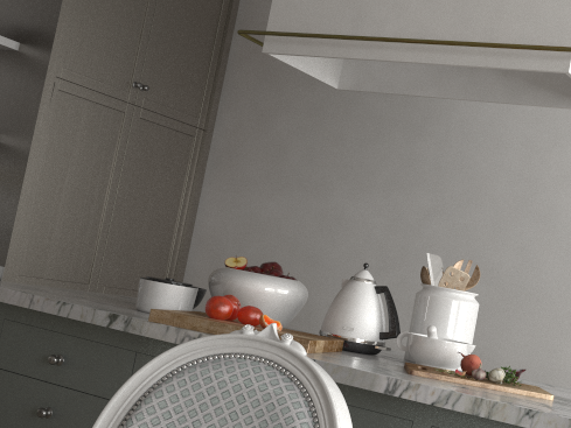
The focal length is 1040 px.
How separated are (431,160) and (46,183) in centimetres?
157

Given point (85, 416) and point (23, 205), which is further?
point (23, 205)

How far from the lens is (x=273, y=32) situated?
9.25 feet

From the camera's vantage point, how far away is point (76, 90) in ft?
14.1

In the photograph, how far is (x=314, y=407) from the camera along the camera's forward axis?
115 cm

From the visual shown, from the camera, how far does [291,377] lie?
1190 mm

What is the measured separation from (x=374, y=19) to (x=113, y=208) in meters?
2.14

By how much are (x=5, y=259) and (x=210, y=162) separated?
1.21m

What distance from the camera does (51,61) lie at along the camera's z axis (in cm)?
416

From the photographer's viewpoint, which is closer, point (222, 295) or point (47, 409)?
point (222, 295)

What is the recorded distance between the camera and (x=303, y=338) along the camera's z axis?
2.38 metres

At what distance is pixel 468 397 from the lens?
202 centimetres

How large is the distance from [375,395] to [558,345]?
188 cm

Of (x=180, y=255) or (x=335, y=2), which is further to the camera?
(x=180, y=255)

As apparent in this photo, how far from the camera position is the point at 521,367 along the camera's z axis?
3983 millimetres

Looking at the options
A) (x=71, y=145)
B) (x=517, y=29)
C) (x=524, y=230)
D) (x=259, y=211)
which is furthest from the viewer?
(x=259, y=211)

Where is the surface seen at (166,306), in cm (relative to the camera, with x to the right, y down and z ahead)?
(-31, 24, 278)

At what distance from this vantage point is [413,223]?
4341 mm

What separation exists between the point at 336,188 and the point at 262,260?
19.3 inches

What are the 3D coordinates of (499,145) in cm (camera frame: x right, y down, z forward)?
(87, -28, 418)

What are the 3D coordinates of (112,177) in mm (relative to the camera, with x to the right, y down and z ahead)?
(-731, -155, 4541)

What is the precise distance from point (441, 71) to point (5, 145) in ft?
6.41

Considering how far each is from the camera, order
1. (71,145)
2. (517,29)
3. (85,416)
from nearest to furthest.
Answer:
(517,29) → (85,416) → (71,145)
